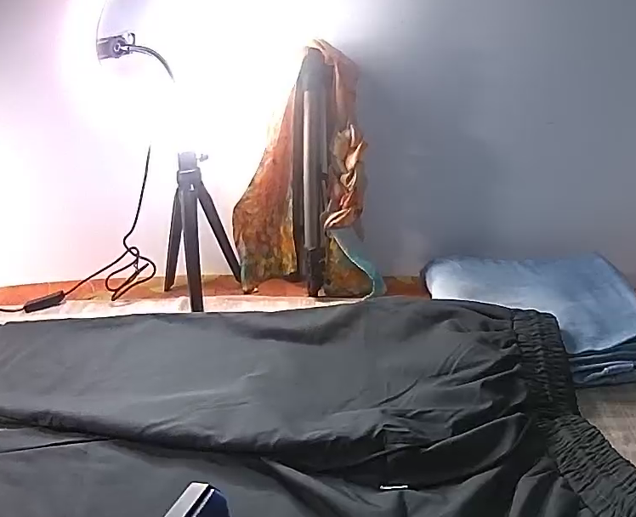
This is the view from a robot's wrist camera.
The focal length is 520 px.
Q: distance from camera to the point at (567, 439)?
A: 38.1 centimetres
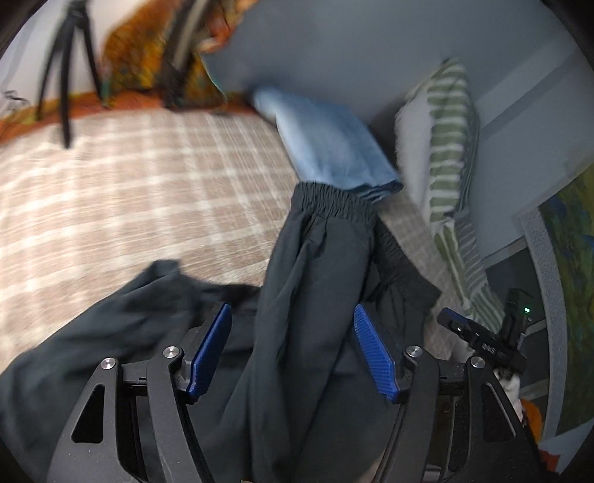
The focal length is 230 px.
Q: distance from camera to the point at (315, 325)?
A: 19.1 centimetres
